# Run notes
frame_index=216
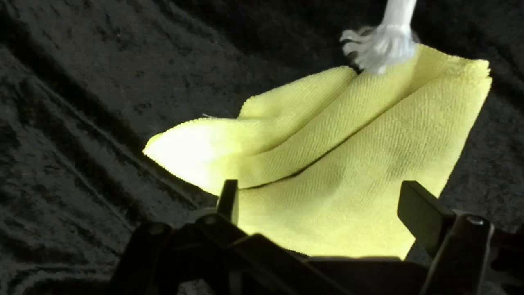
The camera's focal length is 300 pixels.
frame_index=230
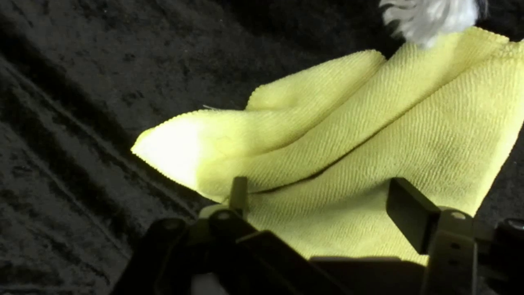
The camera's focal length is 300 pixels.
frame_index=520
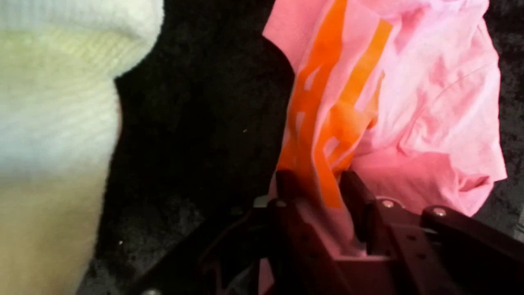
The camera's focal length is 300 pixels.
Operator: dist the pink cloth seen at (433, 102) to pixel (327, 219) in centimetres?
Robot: 12.7 centimeters.
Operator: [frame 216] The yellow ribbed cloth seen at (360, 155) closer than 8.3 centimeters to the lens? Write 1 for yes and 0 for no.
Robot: 0
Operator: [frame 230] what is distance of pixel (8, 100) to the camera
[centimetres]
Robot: 17.9 centimeters.
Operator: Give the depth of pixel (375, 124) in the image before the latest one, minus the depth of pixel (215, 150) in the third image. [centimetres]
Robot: -4.1 centimeters.
